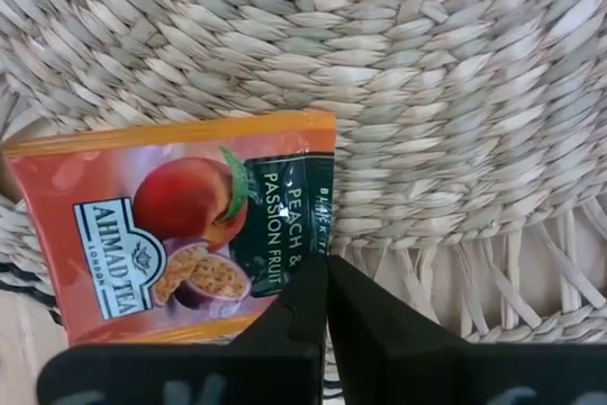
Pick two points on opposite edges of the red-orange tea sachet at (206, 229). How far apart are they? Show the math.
Actual size ≈ 7.2 cm
Opposite edges: (42, 247), (331, 217)
Apparent size = sqrt((331 - 42)^2 + (247 - 217)^2) = 291 px
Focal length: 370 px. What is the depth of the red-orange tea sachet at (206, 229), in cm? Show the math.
Distance from the camera = focal length * actual size / apparent size = 370 * 7.2 / 291 = 9.2 cm
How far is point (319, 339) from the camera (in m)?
0.061
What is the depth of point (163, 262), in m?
0.094
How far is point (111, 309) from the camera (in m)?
0.094
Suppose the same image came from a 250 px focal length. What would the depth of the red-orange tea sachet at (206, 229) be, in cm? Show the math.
Distance from the camera = focal length * actual size / apparent size = 250 * 7.2 / 291 = 6.2 cm
